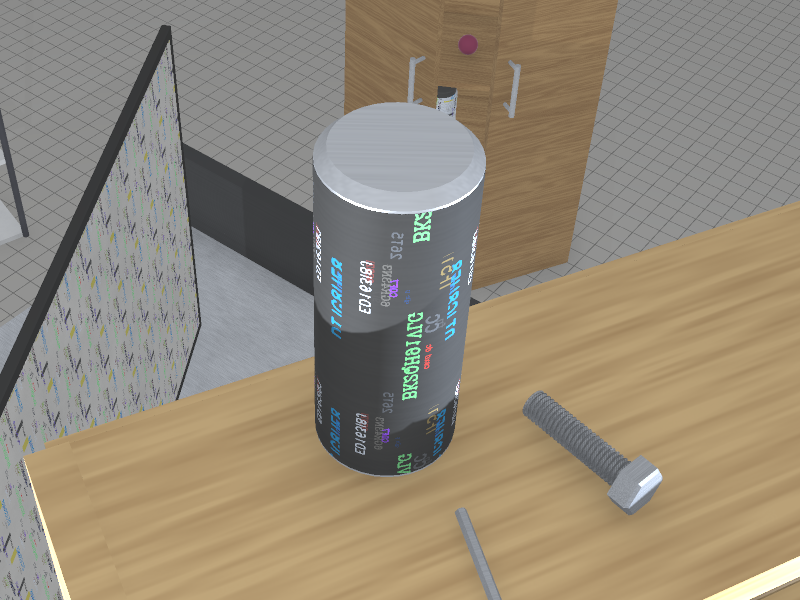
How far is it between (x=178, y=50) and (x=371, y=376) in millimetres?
3075

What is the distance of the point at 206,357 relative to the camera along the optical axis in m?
1.398

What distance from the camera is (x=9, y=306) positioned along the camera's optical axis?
2.580m

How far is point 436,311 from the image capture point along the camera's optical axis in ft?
1.244

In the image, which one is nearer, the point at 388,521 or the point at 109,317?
the point at 388,521

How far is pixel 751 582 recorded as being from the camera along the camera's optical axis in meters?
0.417

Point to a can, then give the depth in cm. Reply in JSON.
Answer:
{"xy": [392, 282], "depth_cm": 36.5}

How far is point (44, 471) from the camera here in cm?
43.3

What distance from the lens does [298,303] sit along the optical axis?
4.819 feet

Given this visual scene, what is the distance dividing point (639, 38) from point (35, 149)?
1.729m

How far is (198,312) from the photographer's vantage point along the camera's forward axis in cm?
124.4

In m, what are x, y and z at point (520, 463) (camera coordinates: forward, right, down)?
(0.446, 0.045, 0.061)

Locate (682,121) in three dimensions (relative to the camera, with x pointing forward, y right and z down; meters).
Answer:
(3.185, 0.756, -0.478)

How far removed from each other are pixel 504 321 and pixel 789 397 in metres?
0.118

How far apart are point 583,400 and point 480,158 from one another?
144 millimetres

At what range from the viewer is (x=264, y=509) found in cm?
42.6

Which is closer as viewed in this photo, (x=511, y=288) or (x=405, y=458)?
(x=405, y=458)

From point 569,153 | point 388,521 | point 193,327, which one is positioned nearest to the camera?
point 388,521
